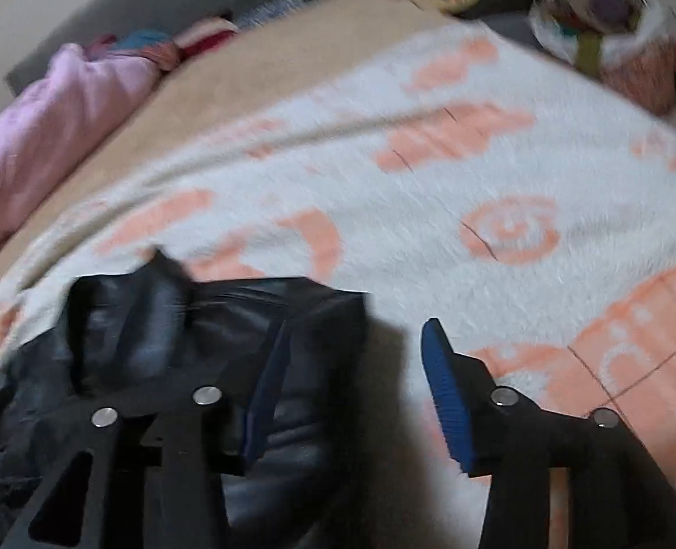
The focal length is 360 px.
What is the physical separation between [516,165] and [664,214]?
12.1 centimetres

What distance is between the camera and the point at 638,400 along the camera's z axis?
0.382 feet

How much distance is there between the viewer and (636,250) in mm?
159

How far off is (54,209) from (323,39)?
2.409ft

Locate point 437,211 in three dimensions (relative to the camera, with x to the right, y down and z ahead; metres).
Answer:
(0.069, -0.043, 0.238)

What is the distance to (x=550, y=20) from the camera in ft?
2.78

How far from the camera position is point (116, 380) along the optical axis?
0.672 ft

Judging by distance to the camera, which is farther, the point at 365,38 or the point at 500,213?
the point at 365,38

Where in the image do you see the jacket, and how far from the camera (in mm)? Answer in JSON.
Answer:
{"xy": [173, 323], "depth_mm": 226}

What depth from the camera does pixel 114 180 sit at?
54.6cm

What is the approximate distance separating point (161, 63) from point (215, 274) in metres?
1.24

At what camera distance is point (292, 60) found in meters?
0.63

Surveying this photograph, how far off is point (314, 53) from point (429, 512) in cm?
74.5

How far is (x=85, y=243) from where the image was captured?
16.11 inches

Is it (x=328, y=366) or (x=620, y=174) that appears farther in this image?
(x=620, y=174)

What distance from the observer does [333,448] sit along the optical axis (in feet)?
0.44

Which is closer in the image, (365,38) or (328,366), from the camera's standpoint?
(328,366)

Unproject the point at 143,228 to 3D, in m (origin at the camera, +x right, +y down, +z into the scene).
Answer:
(-0.226, -0.049, 0.369)
